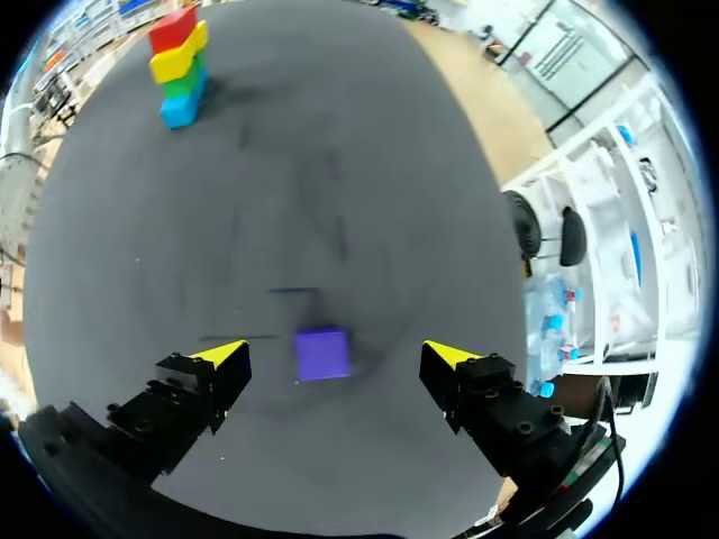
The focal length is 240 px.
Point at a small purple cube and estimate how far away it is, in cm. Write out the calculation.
Pixel: (322, 348)
Endpoints: (297, 356), (349, 351)
Span in pixels = √((349 - 297)² + (356 - 351)²) = 52 px
Real span ≈ 3.2 cm
Depth = focal length · real span / span in pixels = 240 · 3.2 / 52 = 14.8 cm
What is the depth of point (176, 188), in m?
0.166
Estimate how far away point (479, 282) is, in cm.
20.8
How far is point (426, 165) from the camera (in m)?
0.226
